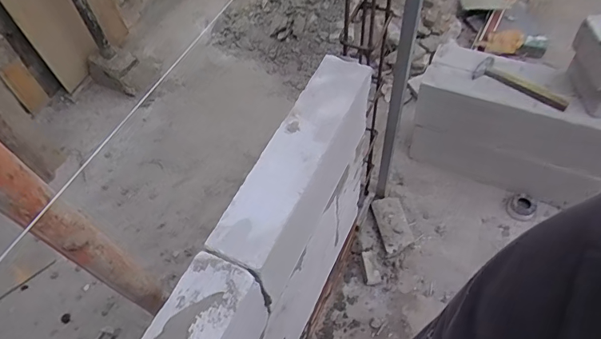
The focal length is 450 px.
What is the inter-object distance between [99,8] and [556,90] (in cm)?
186.9

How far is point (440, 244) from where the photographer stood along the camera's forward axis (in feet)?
5.070

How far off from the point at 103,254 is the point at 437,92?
1169 millimetres

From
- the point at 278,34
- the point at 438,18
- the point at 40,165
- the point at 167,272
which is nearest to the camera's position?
the point at 167,272

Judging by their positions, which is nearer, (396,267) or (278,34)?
(396,267)

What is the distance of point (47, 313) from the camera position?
4.845 ft

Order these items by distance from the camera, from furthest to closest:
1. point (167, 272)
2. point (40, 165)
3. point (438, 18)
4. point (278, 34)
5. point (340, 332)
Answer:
point (278, 34) > point (438, 18) > point (40, 165) > point (167, 272) > point (340, 332)

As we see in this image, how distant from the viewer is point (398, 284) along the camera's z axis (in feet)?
4.783

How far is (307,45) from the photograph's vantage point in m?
2.030

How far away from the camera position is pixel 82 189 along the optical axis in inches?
68.35

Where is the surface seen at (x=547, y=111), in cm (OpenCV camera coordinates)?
(68.8, -16.2, 126.9)

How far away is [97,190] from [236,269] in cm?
124.1

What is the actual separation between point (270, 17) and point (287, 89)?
0.466m

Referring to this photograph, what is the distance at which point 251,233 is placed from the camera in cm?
70.0

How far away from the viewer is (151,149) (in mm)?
1880

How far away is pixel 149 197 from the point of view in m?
1.714

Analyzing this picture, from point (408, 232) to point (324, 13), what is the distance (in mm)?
1101

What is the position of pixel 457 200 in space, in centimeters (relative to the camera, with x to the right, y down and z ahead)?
(54.6, 10.7, 158.0)

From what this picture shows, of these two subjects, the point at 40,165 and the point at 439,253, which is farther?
the point at 40,165

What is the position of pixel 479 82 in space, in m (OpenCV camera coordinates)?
(0.534, -0.258, 1.354)

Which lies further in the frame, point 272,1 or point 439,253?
point 272,1

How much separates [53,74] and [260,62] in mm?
890

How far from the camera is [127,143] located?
187.1 cm
